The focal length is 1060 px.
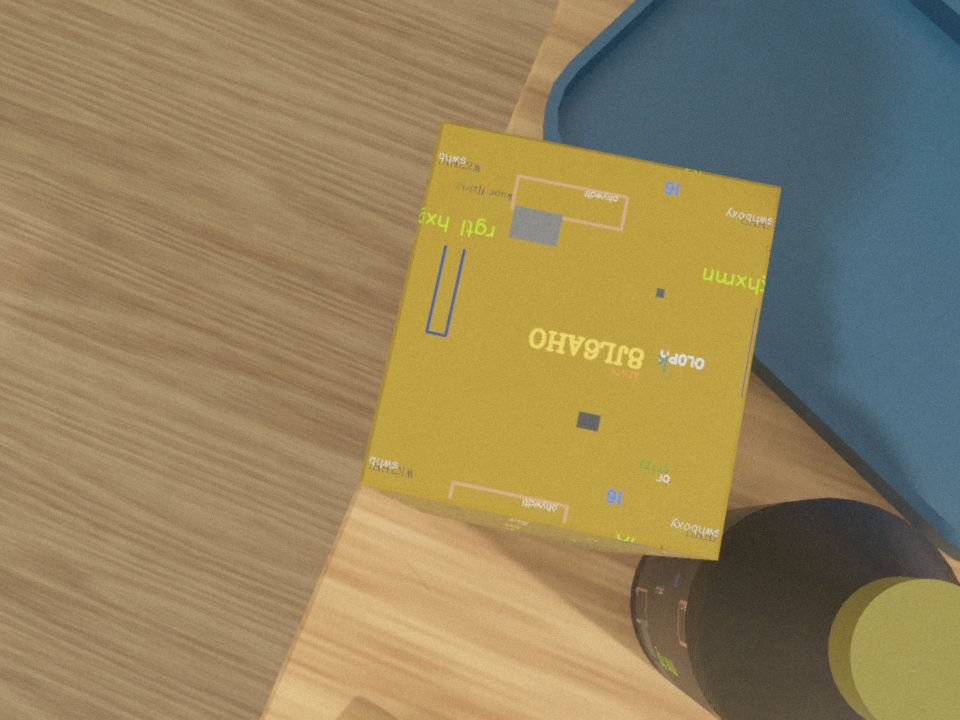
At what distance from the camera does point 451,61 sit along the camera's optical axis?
1187 mm

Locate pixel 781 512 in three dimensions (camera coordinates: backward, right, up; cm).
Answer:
(-25.5, 7.2, -3.7)

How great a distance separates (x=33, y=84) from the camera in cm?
118.7

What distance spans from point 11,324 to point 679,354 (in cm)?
109.2

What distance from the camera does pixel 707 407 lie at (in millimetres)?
191

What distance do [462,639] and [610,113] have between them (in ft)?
0.66

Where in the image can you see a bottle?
(807,617)

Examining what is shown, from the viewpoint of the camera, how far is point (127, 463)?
3.657 ft

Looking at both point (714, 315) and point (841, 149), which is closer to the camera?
point (714, 315)

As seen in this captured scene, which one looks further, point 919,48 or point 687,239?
point 919,48

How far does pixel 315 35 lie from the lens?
1.19m

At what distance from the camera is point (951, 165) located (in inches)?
15.70

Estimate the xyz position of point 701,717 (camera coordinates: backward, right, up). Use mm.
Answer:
(-369, 77, -124)

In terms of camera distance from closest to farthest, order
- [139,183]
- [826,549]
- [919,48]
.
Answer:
[826,549]
[919,48]
[139,183]

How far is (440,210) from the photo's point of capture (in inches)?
7.78

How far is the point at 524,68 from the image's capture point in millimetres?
1185

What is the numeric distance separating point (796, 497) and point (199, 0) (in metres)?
1.03

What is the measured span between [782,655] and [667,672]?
106 mm
